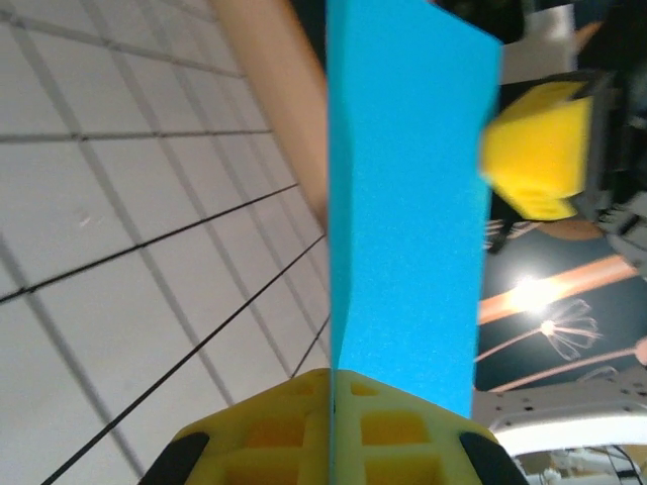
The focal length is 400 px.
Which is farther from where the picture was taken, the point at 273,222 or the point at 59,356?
the point at 273,222

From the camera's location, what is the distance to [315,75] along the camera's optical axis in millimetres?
713

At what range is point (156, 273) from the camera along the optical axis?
0.34m

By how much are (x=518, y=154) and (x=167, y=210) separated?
32.6 centimetres

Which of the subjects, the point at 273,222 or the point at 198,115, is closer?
the point at 198,115

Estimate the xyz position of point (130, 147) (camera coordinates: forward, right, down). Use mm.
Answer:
(373, -179, -92)

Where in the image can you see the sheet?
[403,192]

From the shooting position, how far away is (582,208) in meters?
0.15

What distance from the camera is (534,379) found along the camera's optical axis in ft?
2.40

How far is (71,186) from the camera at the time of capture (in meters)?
0.30

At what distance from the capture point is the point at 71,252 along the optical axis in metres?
0.28

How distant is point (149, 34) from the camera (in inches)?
18.61

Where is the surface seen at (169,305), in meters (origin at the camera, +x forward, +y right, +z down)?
(0.338, -0.129, 0.052)

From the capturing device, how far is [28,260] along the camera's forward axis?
251 millimetres

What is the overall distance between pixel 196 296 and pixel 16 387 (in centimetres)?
16.4

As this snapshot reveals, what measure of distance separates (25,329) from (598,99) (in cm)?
30.9

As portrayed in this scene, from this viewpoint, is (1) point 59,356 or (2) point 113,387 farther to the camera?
(2) point 113,387

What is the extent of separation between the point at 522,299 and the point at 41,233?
2.312ft
